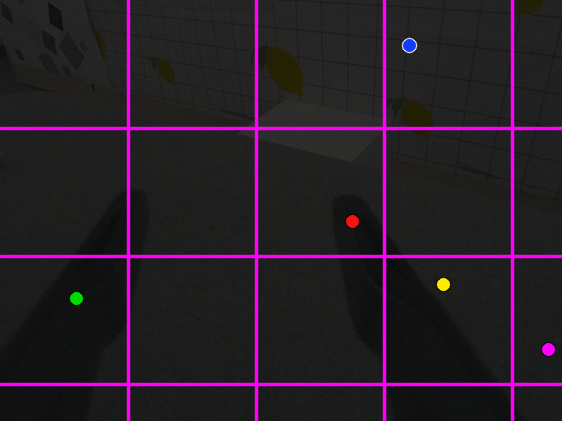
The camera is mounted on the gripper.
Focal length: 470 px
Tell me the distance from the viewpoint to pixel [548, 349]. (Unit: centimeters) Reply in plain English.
I'd say 19.4 cm.
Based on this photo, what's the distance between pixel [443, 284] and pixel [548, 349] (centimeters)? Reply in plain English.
4.4 cm
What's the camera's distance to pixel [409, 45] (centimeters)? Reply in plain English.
About 73.8 cm from the camera.
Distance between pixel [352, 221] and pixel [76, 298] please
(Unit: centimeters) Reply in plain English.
Roughly 5.6 cm in a straight line.
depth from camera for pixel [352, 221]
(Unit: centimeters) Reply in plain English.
Approximately 10.1 cm.
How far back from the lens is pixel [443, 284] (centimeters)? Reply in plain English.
Roughly 22.2 cm.
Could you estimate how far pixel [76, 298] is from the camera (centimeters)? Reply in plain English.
Looks like 8.0 cm.
